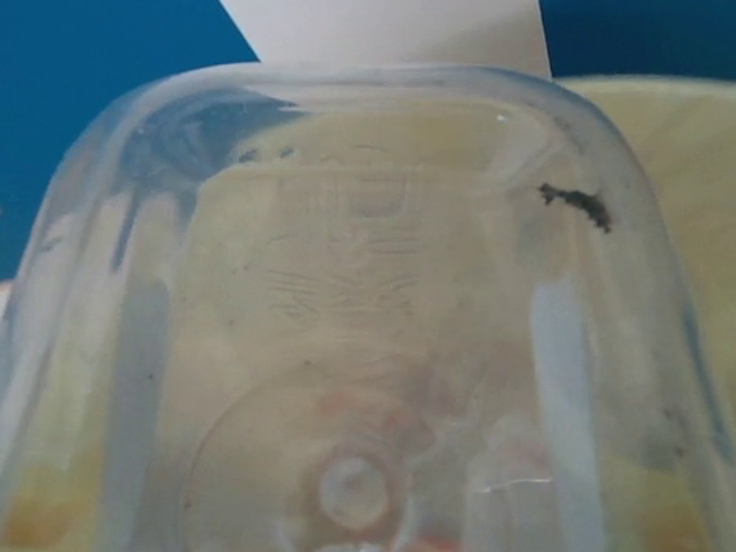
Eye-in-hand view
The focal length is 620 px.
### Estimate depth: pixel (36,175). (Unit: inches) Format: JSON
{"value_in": 13.6}

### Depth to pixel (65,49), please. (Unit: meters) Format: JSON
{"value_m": 0.268}

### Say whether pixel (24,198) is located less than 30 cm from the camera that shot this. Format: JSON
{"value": false}

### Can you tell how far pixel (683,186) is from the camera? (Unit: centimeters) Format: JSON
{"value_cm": 16.0}

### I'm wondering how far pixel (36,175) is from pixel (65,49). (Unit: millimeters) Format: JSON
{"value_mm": 106}

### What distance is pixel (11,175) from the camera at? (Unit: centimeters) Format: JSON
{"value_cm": 34.6}

